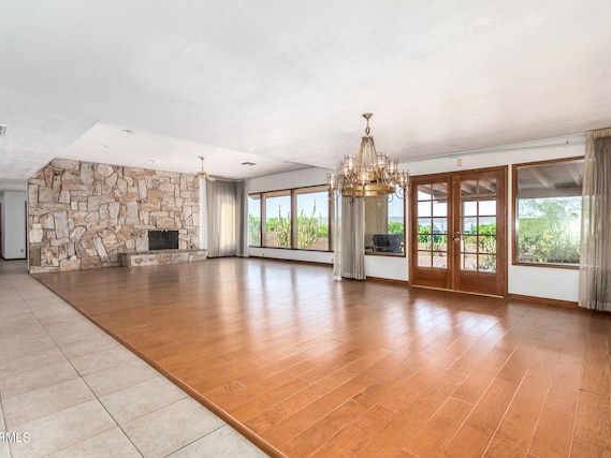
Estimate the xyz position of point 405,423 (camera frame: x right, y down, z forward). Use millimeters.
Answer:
(614, 1198, 1997)

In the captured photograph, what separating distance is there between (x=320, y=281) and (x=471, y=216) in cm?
318

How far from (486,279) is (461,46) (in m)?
4.39

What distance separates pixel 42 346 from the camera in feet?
10.4

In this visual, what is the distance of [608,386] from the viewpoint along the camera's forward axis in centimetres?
249

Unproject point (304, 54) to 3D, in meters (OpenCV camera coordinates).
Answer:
(-0.01, -1.38, 2.54)

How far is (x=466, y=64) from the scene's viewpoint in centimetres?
275

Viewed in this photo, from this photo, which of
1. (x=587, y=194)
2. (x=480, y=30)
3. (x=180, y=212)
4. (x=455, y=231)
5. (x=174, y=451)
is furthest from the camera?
(x=180, y=212)

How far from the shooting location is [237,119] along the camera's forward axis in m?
4.04

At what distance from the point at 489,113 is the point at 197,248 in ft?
30.7

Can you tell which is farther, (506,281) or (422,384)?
(506,281)

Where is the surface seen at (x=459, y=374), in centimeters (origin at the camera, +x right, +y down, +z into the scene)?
(125, 119, 265)

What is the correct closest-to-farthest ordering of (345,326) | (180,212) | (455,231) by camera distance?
(345,326) → (455,231) → (180,212)

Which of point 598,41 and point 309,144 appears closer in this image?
point 598,41

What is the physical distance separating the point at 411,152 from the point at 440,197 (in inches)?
41.1

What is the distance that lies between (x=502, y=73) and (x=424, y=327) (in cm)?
275

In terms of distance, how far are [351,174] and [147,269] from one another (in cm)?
692

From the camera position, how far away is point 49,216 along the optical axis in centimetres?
807

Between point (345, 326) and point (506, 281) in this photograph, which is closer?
point (345, 326)

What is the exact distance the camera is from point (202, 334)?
351 centimetres

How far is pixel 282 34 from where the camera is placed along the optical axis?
2.28 metres

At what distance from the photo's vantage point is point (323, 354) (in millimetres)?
3024

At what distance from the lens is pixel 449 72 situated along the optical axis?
288 centimetres
